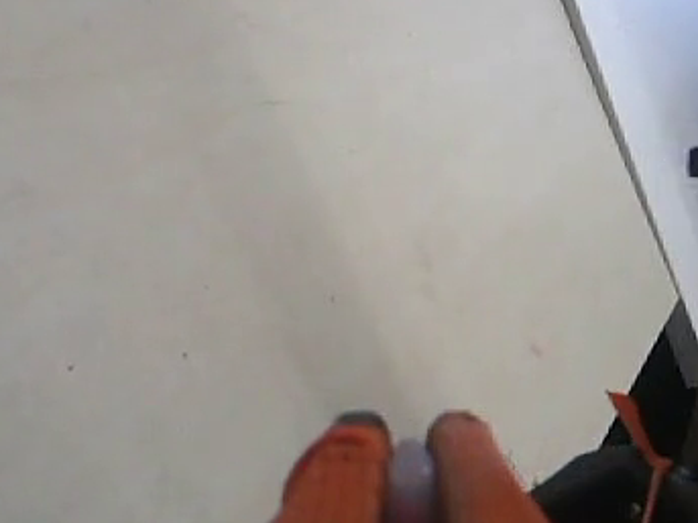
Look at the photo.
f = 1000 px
(1) Depth check: is the surface at (141, 51) in front of the surface at (696, 98) from the camera's point of view? Write 1 for yes and 0 for no.
Solution: 1
(2) If I drew a straight line from the surface at (298, 351) to the surface at (55, 465), how long would it be (inches)? Just the number.
Solution: 5.1
(3) Distance from the surface at (696, 98) to the surface at (141, 51) (inches)? Just the number.
Solution: 23.4
